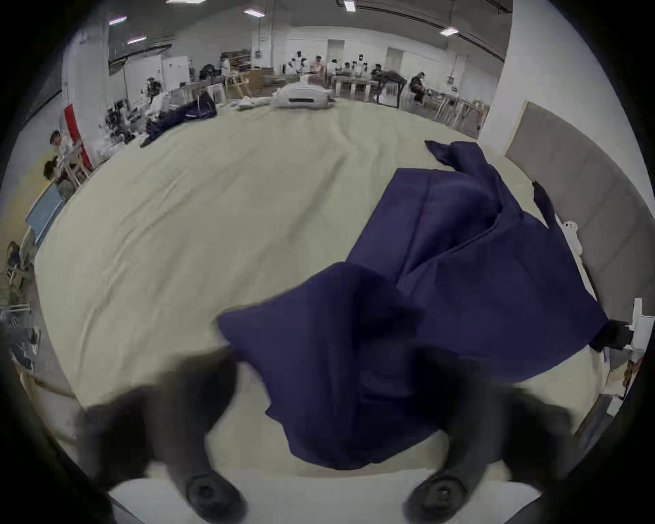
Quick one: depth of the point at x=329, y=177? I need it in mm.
229 millimeters

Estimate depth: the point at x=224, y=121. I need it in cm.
39.0 centimeters

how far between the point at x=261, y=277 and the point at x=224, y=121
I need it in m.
0.520 meters

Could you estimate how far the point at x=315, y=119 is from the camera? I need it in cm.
38.8 centimeters

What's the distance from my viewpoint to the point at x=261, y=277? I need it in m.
0.147 meters

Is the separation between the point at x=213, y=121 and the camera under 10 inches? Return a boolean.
False

